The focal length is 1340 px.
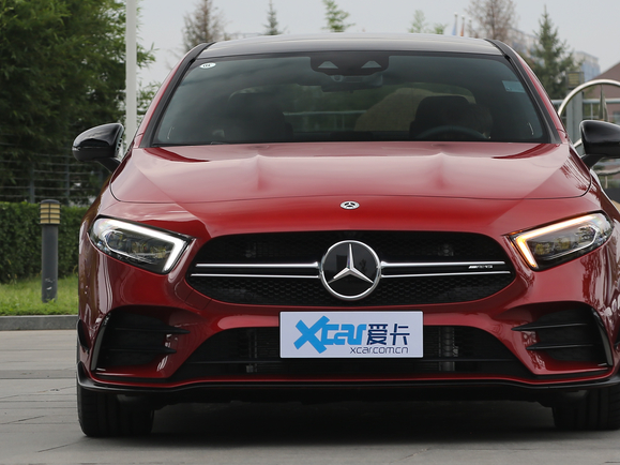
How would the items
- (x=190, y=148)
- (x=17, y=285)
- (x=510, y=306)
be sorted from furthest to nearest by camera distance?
(x=17, y=285) → (x=190, y=148) → (x=510, y=306)

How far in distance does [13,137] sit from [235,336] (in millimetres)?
20253

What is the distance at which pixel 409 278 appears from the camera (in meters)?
4.59

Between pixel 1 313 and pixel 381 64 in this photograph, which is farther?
pixel 1 313

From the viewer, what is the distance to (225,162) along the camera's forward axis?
16.9ft

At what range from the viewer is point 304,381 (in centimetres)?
465

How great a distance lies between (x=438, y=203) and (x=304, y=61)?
1.59m

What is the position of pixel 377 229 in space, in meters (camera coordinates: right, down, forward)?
(0.23, -0.01, 4.57)

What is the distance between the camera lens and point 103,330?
4776 millimetres

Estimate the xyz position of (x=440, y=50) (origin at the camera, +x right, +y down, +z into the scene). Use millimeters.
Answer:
(602, -837, 6138)

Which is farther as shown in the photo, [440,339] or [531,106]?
[531,106]

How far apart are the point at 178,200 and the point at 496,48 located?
2.21 m

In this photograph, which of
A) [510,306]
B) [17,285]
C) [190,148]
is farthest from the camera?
[17,285]

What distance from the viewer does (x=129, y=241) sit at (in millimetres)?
4746

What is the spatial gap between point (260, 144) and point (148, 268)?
40.4 inches

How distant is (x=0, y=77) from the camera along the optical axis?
23.4m

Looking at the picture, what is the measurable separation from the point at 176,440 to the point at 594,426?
5.27ft

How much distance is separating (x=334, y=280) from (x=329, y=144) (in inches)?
40.0

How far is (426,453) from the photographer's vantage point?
4.68 metres

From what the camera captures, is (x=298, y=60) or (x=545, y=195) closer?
(x=545, y=195)

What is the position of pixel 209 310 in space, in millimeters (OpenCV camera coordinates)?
(-346, 267, 4610)

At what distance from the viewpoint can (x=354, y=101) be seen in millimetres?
5783

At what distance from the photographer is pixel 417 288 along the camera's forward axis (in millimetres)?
4602
